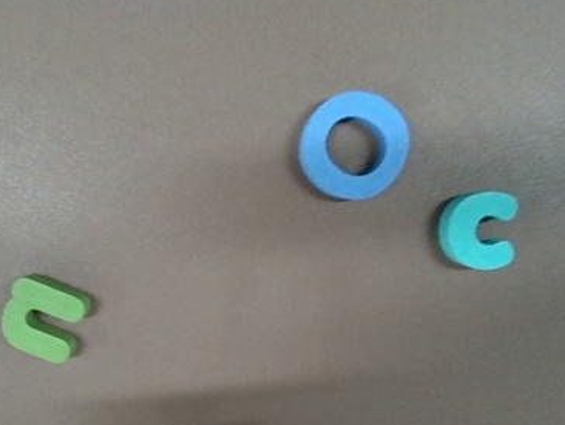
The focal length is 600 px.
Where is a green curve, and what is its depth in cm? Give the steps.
Position in the image: (19, 322)
Endpoints: (30, 355), (58, 281)
Apparent size = sqrt((58 - 30)^2 + (355 - 281)^2) = 79 px
True size ≈ 2.6 cm
Distance = focal length * true size / apparent size = 600 * 2.6 / 79 = 19.7 cm
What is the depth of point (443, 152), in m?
0.19
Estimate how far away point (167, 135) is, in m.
0.19
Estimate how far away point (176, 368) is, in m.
0.20
